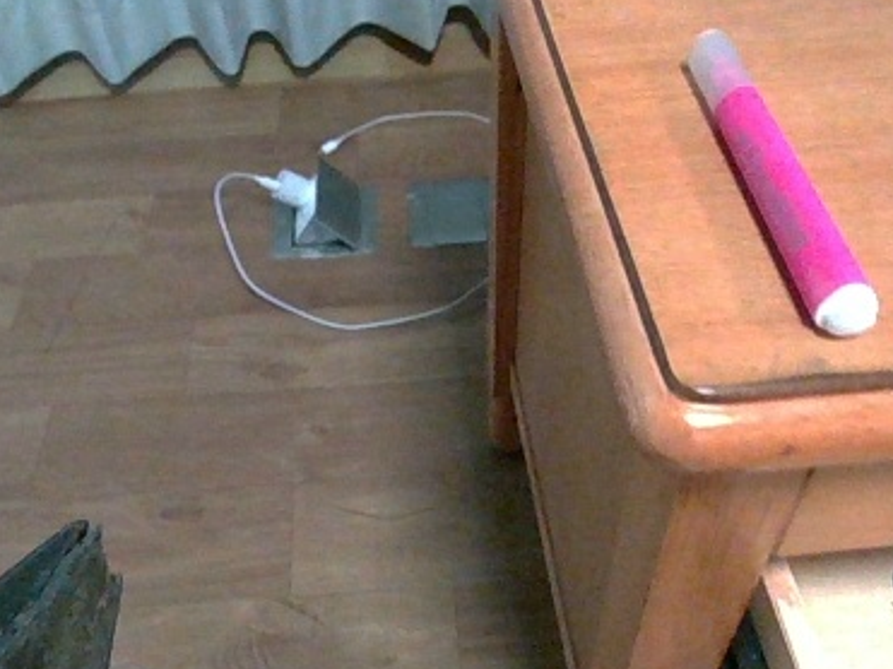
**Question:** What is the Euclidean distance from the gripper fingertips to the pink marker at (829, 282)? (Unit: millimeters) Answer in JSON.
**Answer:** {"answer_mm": 179}

